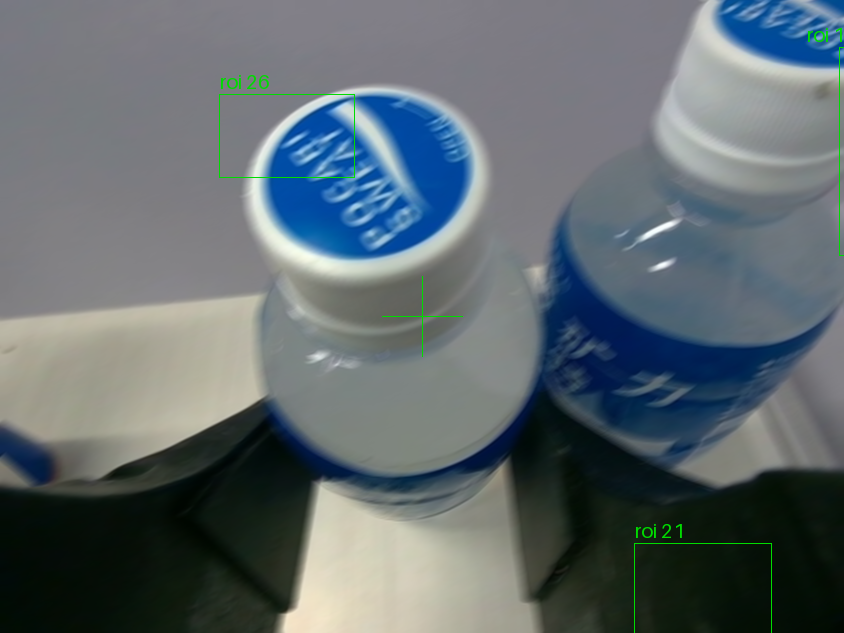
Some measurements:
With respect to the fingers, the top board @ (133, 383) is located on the left.
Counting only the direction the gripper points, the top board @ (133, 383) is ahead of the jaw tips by 7.2 cm.
